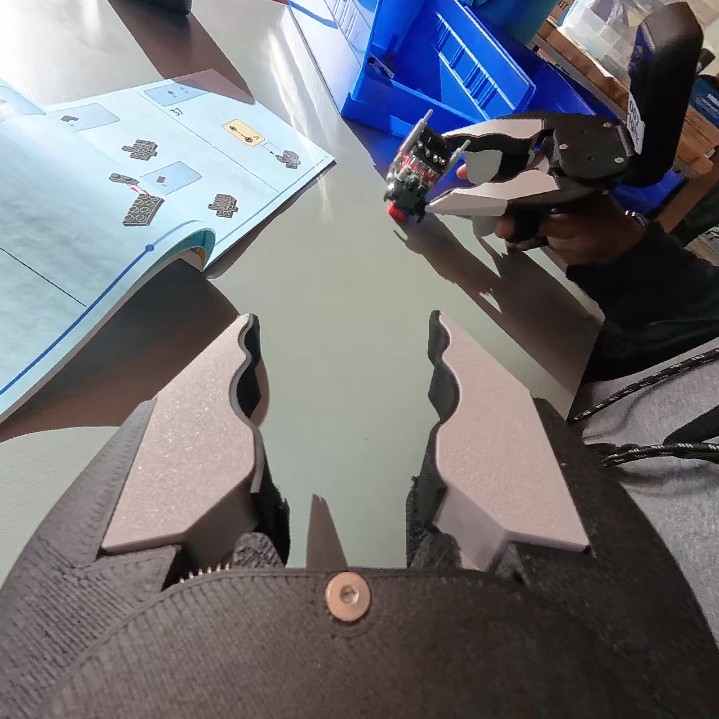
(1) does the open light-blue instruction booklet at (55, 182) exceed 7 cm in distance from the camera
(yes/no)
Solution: Yes.
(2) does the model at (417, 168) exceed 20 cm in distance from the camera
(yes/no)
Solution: Yes.
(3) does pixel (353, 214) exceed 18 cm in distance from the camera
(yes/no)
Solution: Yes.
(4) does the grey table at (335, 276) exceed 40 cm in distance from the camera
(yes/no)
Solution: No.
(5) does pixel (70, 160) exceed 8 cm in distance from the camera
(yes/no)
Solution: Yes.
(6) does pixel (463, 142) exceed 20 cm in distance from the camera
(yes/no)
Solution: Yes.
